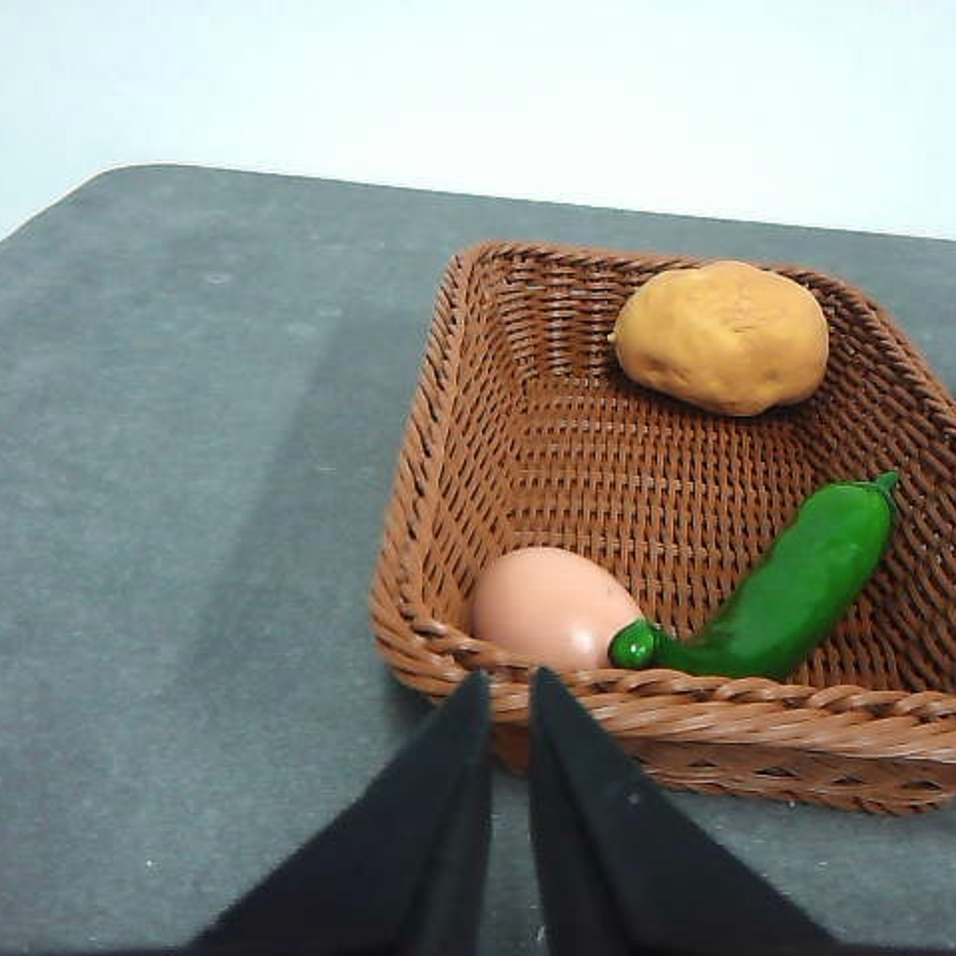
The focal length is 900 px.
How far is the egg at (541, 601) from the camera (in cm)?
26.1
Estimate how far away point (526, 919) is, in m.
0.220
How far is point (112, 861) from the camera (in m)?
0.220
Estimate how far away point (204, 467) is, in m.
0.365
